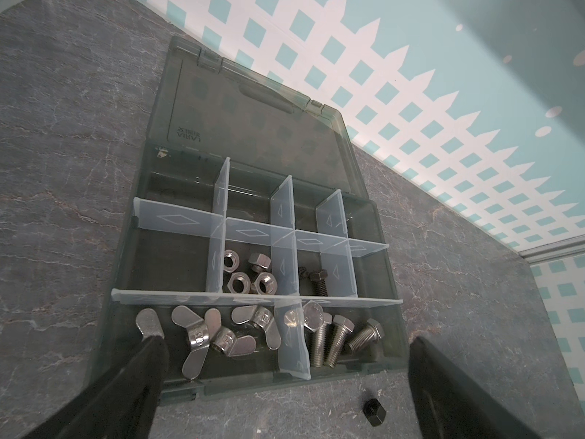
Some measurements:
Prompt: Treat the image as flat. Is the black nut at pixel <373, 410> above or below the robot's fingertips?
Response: Below

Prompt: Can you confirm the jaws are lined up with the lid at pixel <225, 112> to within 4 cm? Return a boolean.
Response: False

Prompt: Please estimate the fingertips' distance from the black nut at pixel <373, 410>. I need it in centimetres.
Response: 24.7

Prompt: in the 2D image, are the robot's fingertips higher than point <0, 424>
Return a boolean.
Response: True

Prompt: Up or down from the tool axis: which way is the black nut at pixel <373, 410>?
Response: down

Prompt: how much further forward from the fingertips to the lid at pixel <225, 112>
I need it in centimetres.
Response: 30.4

